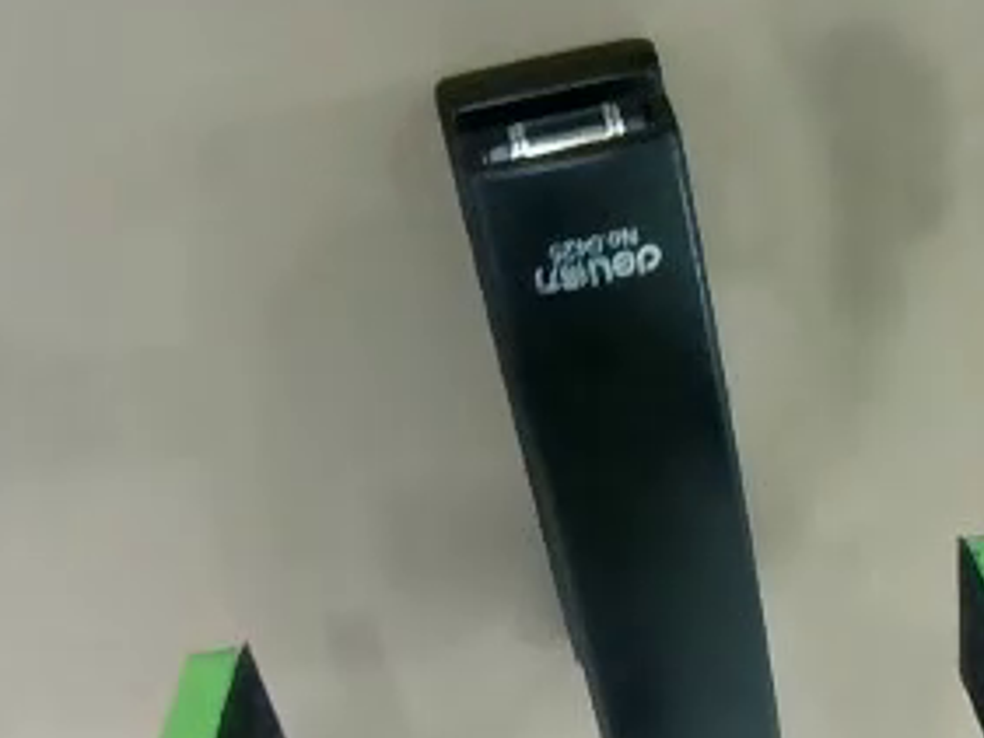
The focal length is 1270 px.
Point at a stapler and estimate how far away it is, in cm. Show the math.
Position in the image: (618, 424)
Endpoints: (525, 462), (729, 413)
Size in the image = √((729 - 525)² + (462 - 413)²) = 210 px
Real size ≈ 2.8 cm
Depth = focal length × real size / size in the image = 1270 × 2.8 / 210 = 16.9 cm
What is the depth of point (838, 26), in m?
0.188
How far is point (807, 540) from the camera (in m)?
0.237
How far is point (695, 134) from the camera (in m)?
0.192
